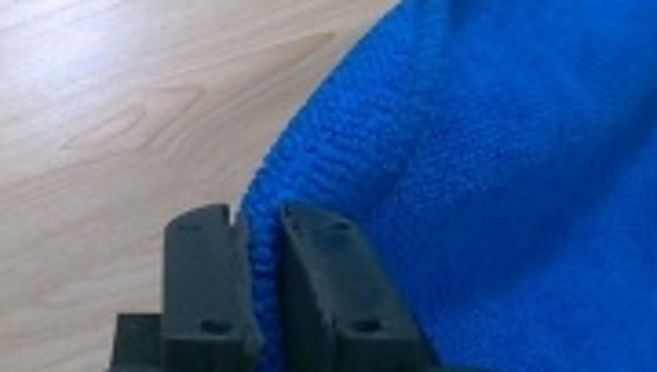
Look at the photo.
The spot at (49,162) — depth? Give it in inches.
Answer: 9.7 in
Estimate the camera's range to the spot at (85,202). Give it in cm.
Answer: 23.9 cm
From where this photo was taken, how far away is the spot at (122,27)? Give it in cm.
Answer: 30.3 cm
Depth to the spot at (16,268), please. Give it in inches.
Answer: 8.5 in
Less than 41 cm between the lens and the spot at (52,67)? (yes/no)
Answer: yes
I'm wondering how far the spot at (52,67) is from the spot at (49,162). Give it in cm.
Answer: 4.8 cm
